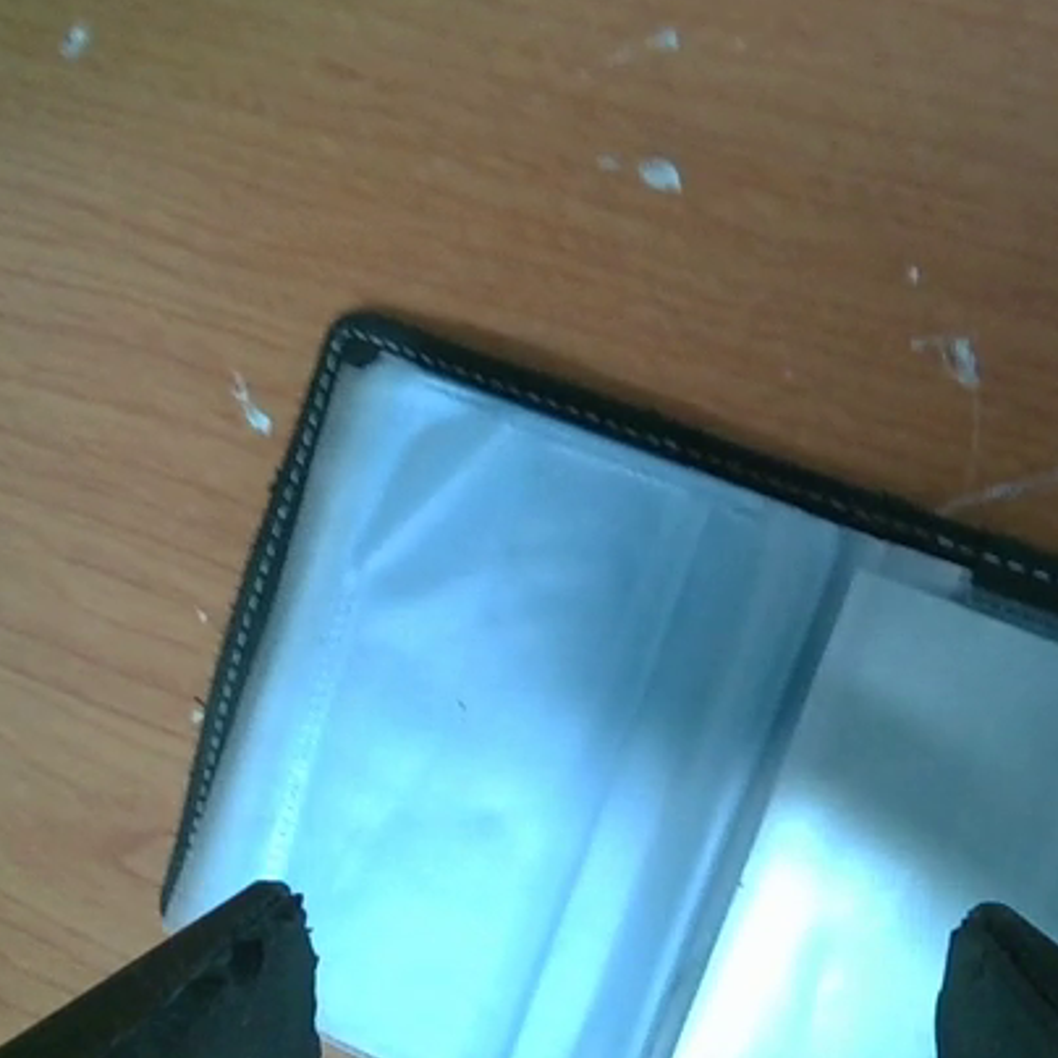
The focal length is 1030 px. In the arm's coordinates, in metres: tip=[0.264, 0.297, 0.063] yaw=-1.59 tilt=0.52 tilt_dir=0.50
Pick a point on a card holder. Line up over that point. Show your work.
Card holder: pixel (637, 737)
Going straight down, the gripper lands at: (727, 821)
Gap right in the picture ≈ -0.012 m
Gap up in the picture ≈ 0.011 m
Picture right, in the arm's axes = (cos(yaw), sin(yaw)) = (cos(-1.59), sin(-1.59)) = (-0.019, -1.000)
Picture up, in the arm's axes = (-sin(yaw), cos(yaw)) = (1.000, -0.019)
Move = gap right × picture right + gap up × picture up = -0.012 × (-0.019, -1.000) + 0.011 × (1.000, -0.019) = (0.011, 0.012) m
New position = tip + move = (0.264, 0.297) + (0.011, 0.012) = (0.275, 0.309) m
Length of the move = √(0.011² + 0.012²) = 0.016 m
Lined up before the move (within 0.02 m)? 0.016 < 0.02, so yes
